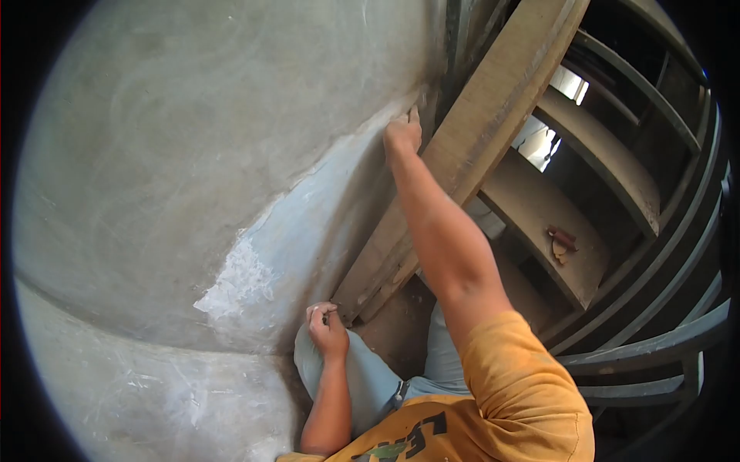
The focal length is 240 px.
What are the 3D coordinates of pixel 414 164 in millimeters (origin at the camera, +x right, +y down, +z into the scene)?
(62, -113, 370)

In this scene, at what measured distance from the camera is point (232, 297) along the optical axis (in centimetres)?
33.7

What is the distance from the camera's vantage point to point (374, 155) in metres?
0.487

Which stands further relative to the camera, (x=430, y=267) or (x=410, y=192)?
(x=410, y=192)

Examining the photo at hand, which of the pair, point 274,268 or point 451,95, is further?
point 451,95

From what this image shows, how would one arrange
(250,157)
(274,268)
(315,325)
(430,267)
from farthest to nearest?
(315,325) > (274,268) > (430,267) > (250,157)

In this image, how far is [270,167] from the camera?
0.881 feet

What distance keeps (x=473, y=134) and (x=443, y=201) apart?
16.8 centimetres

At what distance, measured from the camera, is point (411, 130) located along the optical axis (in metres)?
0.408

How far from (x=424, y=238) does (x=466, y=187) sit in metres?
0.197

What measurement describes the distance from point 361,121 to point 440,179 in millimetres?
192

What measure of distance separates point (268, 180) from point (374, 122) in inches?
9.00

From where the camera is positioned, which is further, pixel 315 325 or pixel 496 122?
pixel 315 325

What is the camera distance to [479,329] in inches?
8.72

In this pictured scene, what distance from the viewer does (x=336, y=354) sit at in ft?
1.406

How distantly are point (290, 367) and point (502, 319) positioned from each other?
744mm

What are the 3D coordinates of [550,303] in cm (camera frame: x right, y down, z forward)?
(53.0, 21.0, 55.9)

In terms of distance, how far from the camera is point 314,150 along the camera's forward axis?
319 mm

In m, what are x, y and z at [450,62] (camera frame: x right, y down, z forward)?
(0.160, -0.373, 0.394)

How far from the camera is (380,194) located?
25.59 inches

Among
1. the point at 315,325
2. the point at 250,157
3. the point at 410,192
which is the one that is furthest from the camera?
the point at 315,325

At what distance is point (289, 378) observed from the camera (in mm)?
609

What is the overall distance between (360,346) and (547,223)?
1.924 ft
